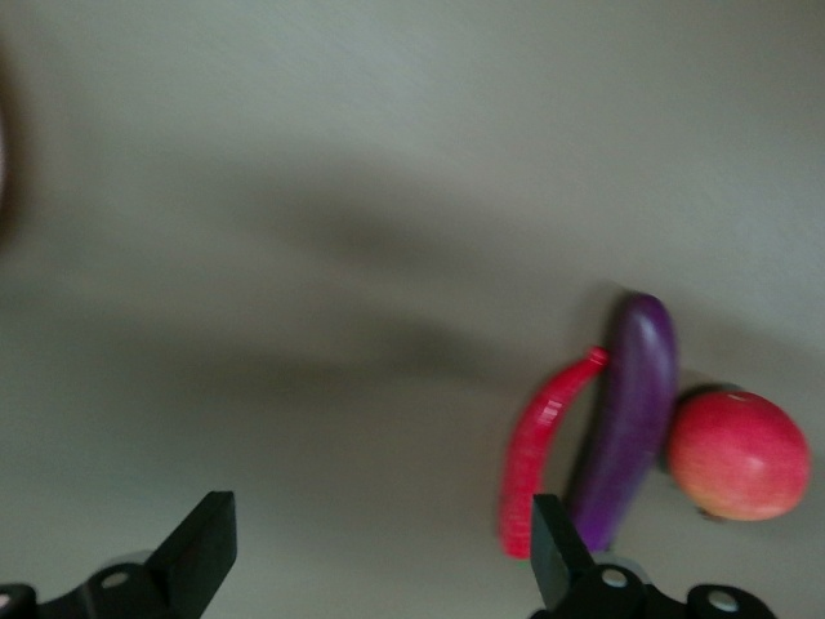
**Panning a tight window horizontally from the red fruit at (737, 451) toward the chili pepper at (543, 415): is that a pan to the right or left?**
Left.

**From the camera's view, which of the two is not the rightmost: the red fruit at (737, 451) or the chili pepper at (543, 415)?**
The chili pepper.

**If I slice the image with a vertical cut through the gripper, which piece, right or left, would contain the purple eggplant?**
Right.

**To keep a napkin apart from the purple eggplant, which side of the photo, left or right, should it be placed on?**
Left.

